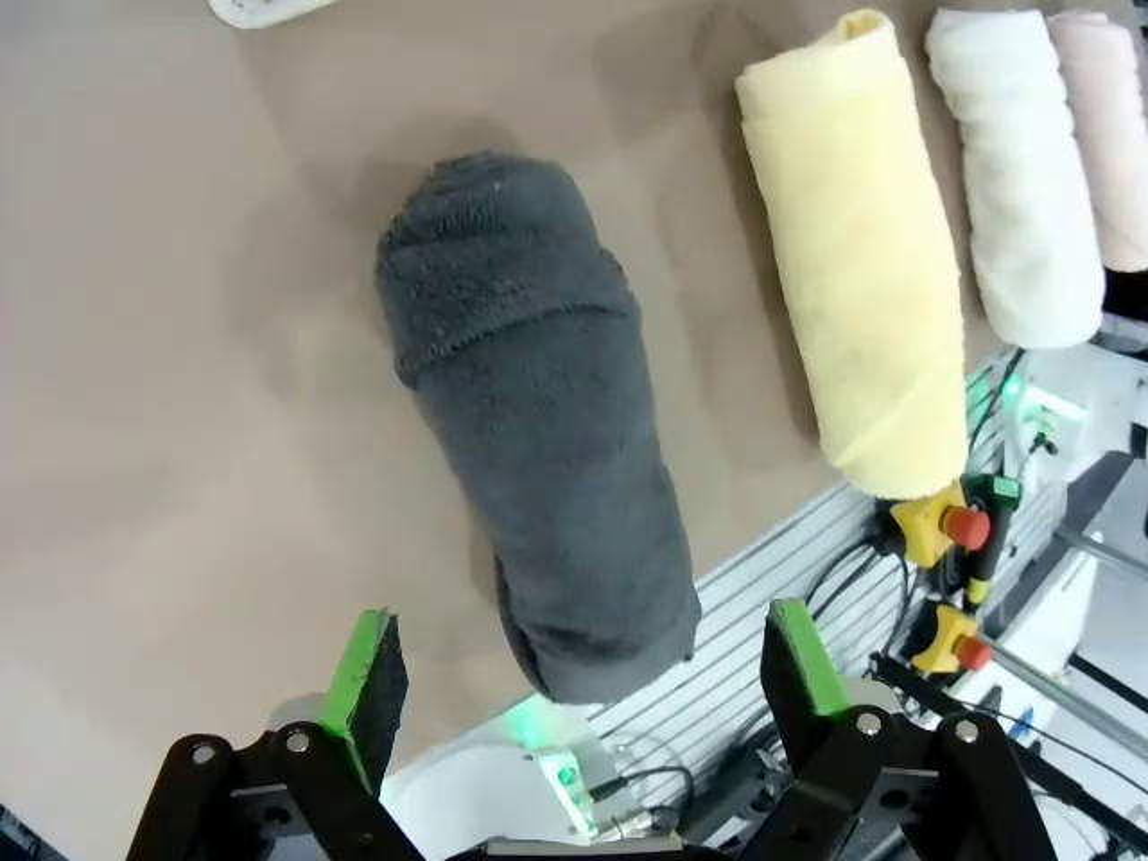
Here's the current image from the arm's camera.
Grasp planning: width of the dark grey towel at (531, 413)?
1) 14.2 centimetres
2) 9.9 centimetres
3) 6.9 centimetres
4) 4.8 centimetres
3
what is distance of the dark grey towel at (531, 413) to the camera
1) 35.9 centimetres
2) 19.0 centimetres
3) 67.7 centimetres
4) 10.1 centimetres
2
